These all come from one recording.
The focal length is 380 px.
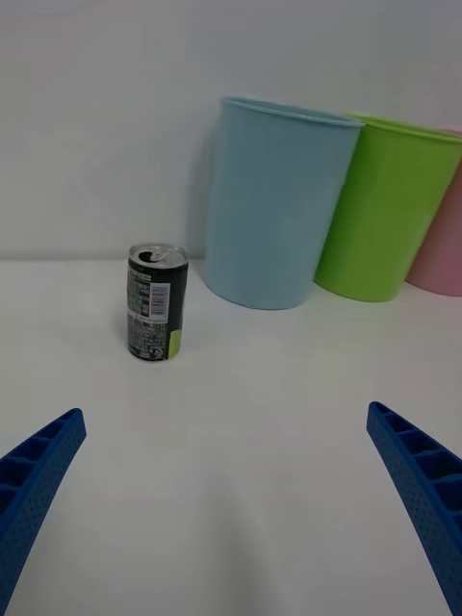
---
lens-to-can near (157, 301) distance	32.8 cm
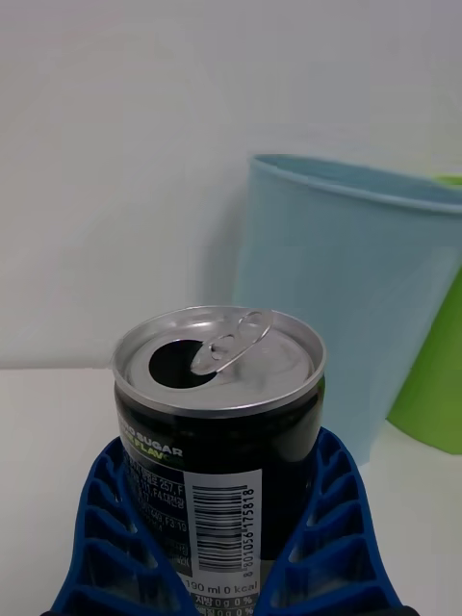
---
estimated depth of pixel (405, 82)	31.8 cm
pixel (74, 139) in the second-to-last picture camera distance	44.7 cm
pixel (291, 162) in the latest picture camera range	31.5 cm
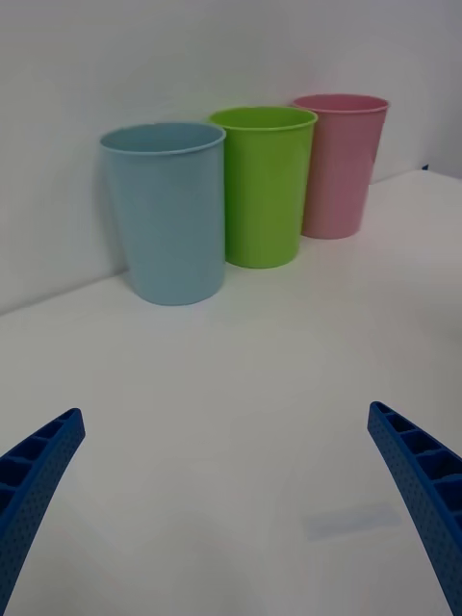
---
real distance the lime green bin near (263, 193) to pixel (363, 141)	20.4 cm
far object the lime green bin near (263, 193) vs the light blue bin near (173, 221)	The lime green bin
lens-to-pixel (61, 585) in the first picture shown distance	19.3 cm
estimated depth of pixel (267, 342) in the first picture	41.9 cm
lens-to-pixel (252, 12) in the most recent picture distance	55.9 cm
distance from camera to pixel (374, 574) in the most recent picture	27.8 cm
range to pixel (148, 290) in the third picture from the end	32.3 cm
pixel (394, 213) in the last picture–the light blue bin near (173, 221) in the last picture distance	55.0 cm
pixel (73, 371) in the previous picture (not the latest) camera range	37.6 cm
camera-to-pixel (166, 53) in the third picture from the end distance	43.1 cm
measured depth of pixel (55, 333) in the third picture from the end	38.0 cm
